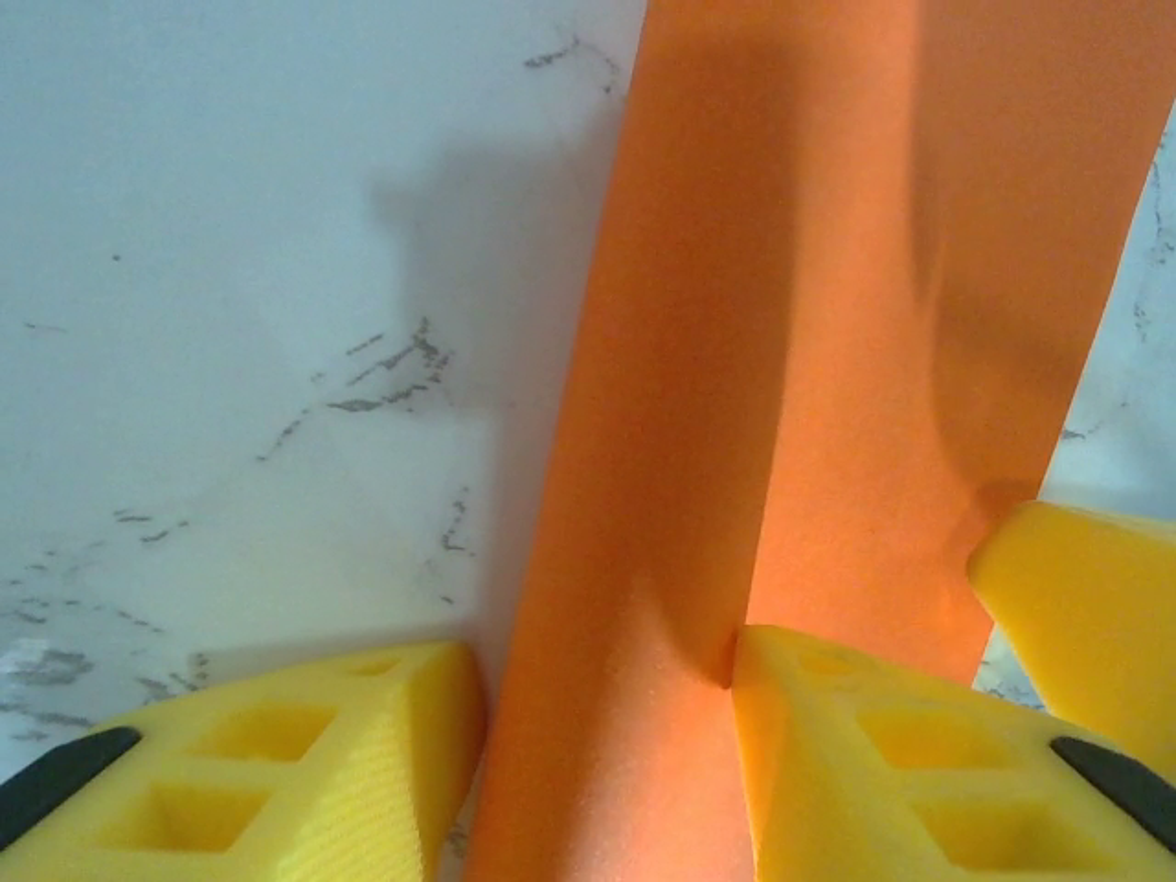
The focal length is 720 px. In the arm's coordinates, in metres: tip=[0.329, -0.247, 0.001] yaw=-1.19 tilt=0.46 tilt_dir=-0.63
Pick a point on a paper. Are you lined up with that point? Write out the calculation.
Paper: pixel (825, 278)
Spot straight below the gripper: (592, 662)
Error right in the picture ≈ 0.028 m
Error up in the picture ≈ 0.049 m
Picture right, in the arm's axes = (cos(yaw), sin(yaw)) = (cos(-1.19), sin(-1.19)) = (0.372, -0.928)
Picture up, in the arm's axes = (-sin(yaw), cos(yaw)) = (0.928, 0.372)
Move = error right × picture right + error up × picture up = 0.028 × (0.372, -0.928) + 0.049 × (0.928, 0.372) = (0.056, -0.008) m
Goal = tip + move = (0.329, -0.247) + (0.056, -0.008) = (0.385, -0.255) m
Distance to move = √(0.056² + (-0.008)²) = 0.057 m
Lined up (within 0.02 m)? 0.057 ≥ 0.02, so no
